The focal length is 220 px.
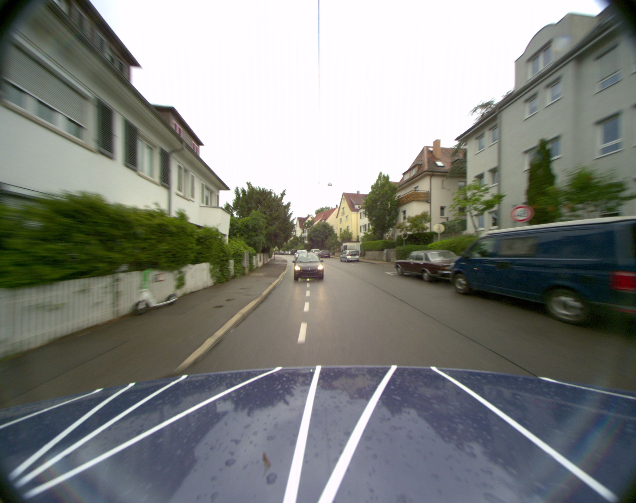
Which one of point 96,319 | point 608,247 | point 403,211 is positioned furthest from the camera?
point 403,211

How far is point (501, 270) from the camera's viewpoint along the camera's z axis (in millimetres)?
5695

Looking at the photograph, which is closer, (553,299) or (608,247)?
(608,247)

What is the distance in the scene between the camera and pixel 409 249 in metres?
20.6

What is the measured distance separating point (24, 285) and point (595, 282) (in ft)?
30.1

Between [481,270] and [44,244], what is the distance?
9509 mm

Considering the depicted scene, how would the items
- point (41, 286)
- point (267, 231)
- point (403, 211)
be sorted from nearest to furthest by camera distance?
point (41, 286), point (267, 231), point (403, 211)

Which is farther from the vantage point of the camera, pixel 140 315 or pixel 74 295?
pixel 140 315

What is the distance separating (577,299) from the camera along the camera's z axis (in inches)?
164

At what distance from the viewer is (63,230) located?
3858 millimetres

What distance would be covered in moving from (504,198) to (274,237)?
19710 mm

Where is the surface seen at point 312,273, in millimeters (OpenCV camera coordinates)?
(-353, 1062, 11919)

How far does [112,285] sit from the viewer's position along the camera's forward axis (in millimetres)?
4874

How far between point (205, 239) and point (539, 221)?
14382 mm

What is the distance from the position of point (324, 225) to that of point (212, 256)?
51.4m

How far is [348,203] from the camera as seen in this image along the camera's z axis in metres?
58.6

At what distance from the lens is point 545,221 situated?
9.60 m

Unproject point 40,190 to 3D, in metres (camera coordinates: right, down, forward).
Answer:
(-6.10, -1.38, 4.89)

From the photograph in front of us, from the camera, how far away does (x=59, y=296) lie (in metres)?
3.85

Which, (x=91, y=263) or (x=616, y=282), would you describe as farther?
(x=91, y=263)

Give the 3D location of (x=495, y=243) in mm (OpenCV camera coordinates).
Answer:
(4818, -291, 6101)

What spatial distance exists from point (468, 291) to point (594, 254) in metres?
3.23

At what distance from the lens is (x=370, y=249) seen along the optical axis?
29405mm
